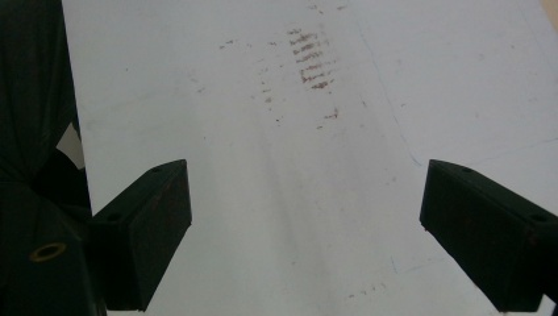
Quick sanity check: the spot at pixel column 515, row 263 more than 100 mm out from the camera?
Nope

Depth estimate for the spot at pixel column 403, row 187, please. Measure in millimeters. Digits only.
270

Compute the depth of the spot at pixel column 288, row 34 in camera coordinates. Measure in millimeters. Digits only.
301

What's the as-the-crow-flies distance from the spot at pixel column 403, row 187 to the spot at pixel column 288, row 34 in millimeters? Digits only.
193

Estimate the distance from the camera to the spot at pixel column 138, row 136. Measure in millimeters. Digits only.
277

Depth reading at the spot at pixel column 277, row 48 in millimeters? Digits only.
297

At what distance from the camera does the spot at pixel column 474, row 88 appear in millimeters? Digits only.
292

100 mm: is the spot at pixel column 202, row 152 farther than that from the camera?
Yep

